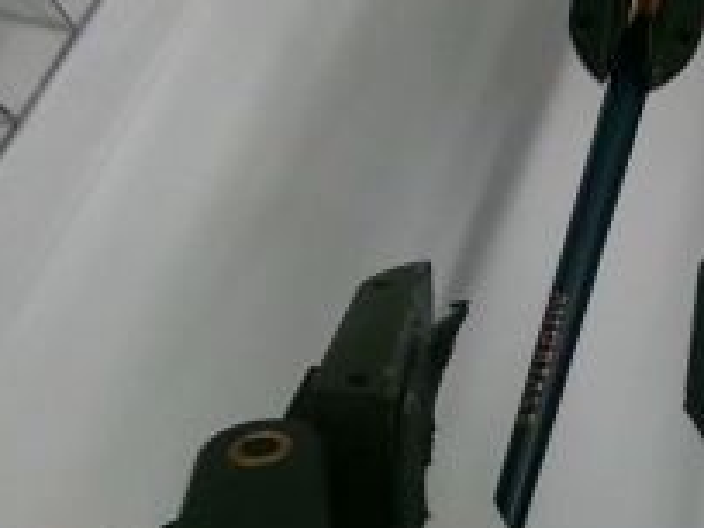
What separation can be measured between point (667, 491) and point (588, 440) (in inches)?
1.02

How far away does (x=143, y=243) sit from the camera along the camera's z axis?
10.19 inches

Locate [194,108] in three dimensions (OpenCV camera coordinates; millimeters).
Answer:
(-53, -54, 277)

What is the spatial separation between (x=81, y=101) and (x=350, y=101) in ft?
0.314

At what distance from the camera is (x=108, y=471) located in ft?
0.758

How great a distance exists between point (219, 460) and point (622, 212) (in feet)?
0.624

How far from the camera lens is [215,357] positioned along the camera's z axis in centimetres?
23.8

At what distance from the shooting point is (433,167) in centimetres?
24.9

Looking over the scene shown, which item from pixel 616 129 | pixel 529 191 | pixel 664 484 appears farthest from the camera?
pixel 529 191

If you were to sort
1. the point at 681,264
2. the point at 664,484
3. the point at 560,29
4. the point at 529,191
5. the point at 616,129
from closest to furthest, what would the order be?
the point at 616,129
the point at 664,484
the point at 681,264
the point at 529,191
the point at 560,29

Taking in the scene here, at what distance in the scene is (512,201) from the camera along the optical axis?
23.8cm

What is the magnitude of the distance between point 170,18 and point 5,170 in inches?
3.09

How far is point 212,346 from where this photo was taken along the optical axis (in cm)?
24.0

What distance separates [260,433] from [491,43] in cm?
22.1

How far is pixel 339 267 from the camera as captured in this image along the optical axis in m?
0.241

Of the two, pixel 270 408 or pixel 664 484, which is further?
pixel 270 408

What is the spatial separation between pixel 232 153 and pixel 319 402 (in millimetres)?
200

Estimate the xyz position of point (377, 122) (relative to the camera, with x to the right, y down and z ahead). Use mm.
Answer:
(10, -48, 260)

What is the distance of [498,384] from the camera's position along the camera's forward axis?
21.6 centimetres

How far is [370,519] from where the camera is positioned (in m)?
0.076

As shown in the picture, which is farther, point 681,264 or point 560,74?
point 560,74

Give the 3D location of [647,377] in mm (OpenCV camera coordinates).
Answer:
(86, 33, 207)

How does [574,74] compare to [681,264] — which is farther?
[574,74]
